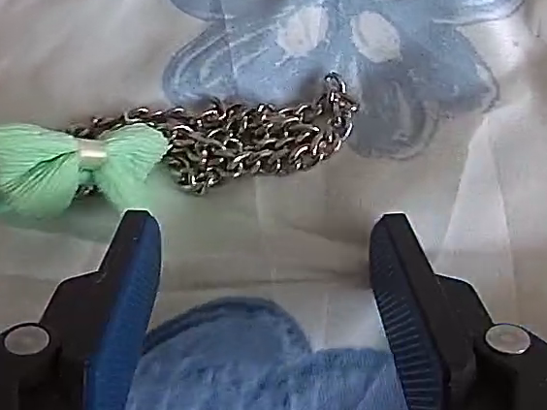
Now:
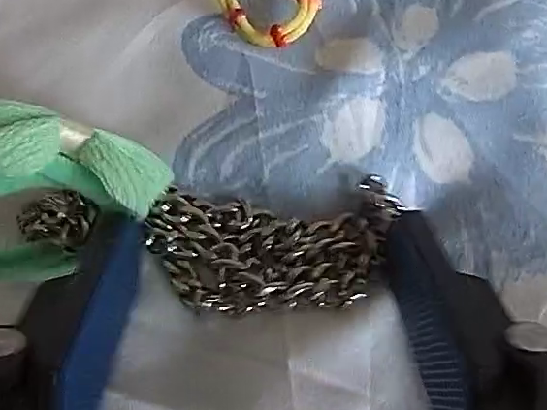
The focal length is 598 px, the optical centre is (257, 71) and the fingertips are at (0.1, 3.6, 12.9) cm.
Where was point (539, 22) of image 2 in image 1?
out of view
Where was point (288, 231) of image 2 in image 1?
[257, 113]
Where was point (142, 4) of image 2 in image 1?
out of view
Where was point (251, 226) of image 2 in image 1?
[228, 116]
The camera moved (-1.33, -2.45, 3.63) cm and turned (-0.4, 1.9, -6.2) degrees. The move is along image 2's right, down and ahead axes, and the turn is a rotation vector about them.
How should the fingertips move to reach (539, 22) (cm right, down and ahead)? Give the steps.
Match in image 1: out of view, so can't triangulate
Depth ≈ 13.8 cm
Right of the camera ≈ 7.1 cm
Down from the camera ≈ -1.2 cm
From the fingertips = (right, down, depth) - fingertips = (7.1, -1.2, 13.8) - (0.1, 3.6, 12.9) = (7.0, -4.8, 0.9) cm
If I closed now, would that point be between the fingertips? no
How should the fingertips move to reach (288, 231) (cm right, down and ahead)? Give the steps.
Match in image 1: (257, 113)
Lens distortion: small
Without the rotation = (257, 113) rotated by (0.4, -1.9, 6.2) degrees = (233, 108)
Parallax in y = 108 - 231 = -123 px
Pixels from centre = 108 - 71 = 37 px
Depth = (focal length × move down - pixels from centre × move ahead) / parallax = (598 × (-2.45) - 37 × 3.63) / (-123) = (-1465.1 - 134.31) / (-123) = -1599.41 / (-123) = 13.0 cm
Right of the camera = (x - centre x) × depth / focal length = (288 - 257) × 13.0 / 598 = 0.7 cm
Down from the camera = (y - centre y) × depth / focal length = (231 - 71) × 13.0 / 598 = 3.5 cm
From the fingertips = (right, down, depth) - fingertips = (0.7, 3.5, 13.0) - (0.1, 3.6, 12.9) = (0.6, -0.1, 0.1) cm
If I closed now, would that point be between the fingertips? yes
